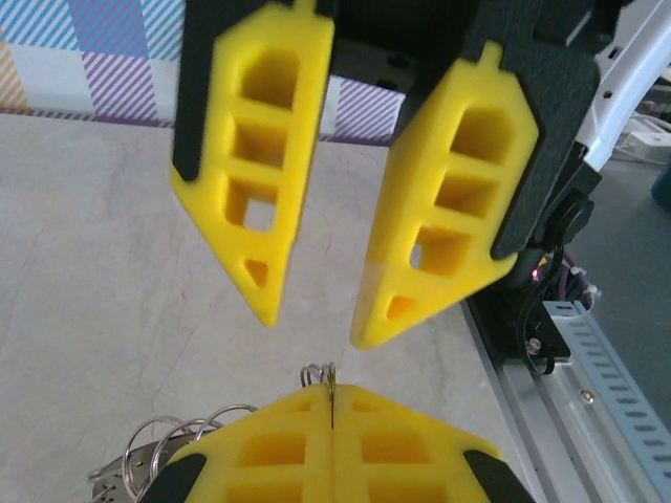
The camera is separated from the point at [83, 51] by 54.3 centimetres.
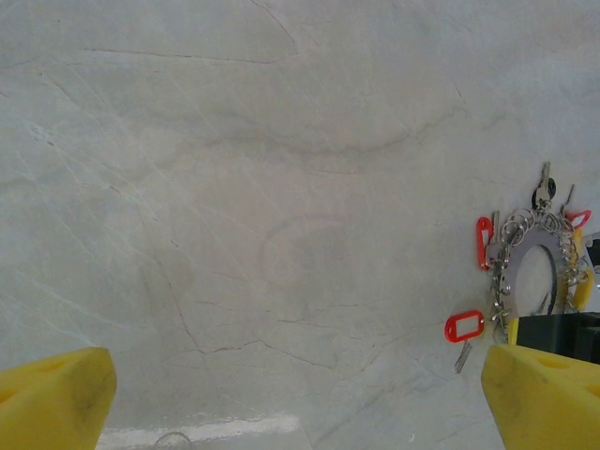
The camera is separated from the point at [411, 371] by 28.4 centimetres.
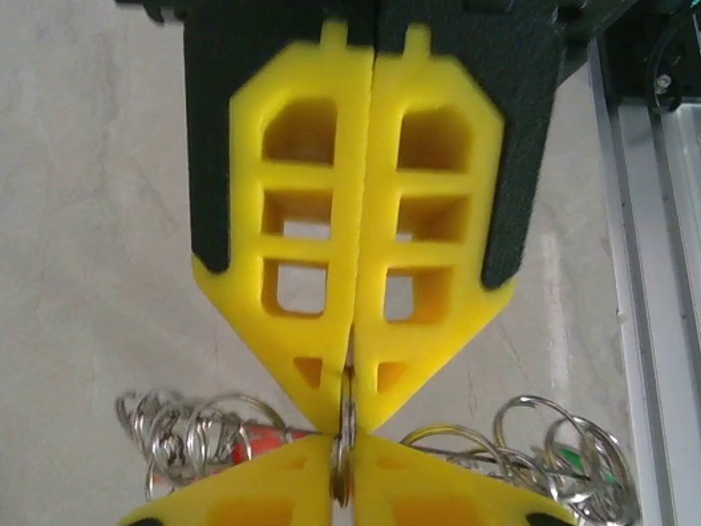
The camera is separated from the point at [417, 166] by 9.0 centimetres.
